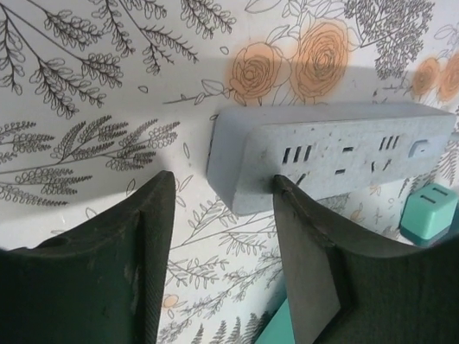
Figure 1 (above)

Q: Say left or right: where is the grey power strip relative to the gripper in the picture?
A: right
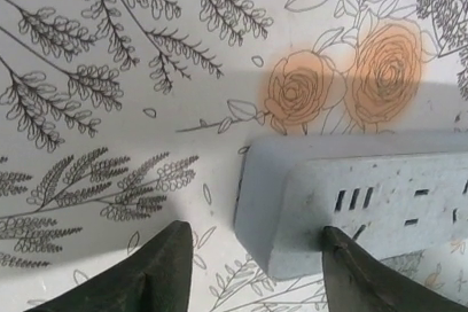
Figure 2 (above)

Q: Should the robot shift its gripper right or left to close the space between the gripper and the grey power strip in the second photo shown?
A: right
